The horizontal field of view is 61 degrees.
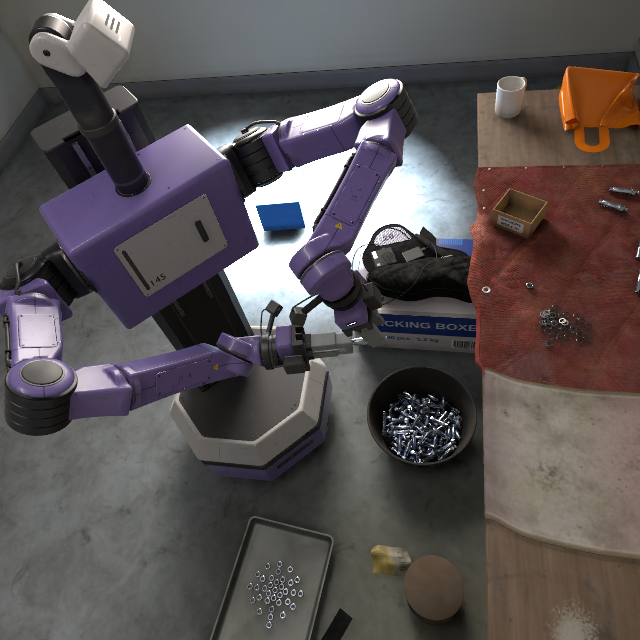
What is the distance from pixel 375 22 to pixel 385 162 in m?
2.166

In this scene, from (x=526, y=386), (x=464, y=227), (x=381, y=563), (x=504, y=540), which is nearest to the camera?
(x=504, y=540)

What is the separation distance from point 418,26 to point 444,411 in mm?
1934

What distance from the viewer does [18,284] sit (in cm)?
91.4

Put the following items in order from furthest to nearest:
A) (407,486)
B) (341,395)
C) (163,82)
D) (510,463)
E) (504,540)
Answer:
1. (163,82)
2. (341,395)
3. (407,486)
4. (510,463)
5. (504,540)

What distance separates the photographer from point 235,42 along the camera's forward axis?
2850mm

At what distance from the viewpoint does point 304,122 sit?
1028 mm

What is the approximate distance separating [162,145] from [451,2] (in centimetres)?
208.0

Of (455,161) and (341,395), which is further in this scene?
(455,161)

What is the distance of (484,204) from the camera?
4.876 ft

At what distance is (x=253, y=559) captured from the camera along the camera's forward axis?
164.7 centimetres

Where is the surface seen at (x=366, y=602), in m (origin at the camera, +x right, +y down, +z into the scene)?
(0.132, 0.802, 1.538)

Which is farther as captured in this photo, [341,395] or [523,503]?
[341,395]

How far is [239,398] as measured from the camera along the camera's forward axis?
5.532ft

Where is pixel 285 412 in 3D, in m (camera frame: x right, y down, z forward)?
(-0.104, 0.279, 1.635)

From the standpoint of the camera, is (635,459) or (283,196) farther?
(283,196)

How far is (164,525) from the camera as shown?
1.751 m

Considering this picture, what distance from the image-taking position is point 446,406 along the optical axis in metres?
1.826

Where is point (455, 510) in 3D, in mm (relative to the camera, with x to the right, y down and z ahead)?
(410, 577, 1640)

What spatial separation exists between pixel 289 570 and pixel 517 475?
848 mm

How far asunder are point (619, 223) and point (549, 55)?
67.15 inches

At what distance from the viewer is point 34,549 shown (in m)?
1.773

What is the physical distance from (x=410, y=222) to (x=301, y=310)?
154.9cm
